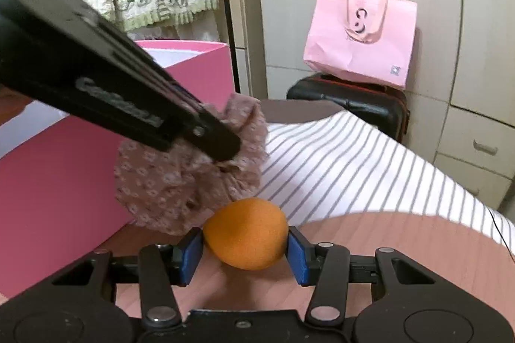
(1) Destination is the black suitcase at column 382, row 107. Moving the orange soft ball there: closer to the camera or farther from the camera? Answer in JSON.
Solution: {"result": "farther"}
(2) For the black suitcase at column 382, row 107 to end up at the orange soft ball, does it shift right or left? Answer in JSON.
Solution: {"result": "left"}
(3) What vertical direction in the picture is the black suitcase at column 382, row 107 from the orange soft ball, up or down? Answer in JSON.
Solution: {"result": "up"}
(4) is a 5 cm opening between the fingers too small for the orange soft ball? Answer in JSON.
Solution: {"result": false}
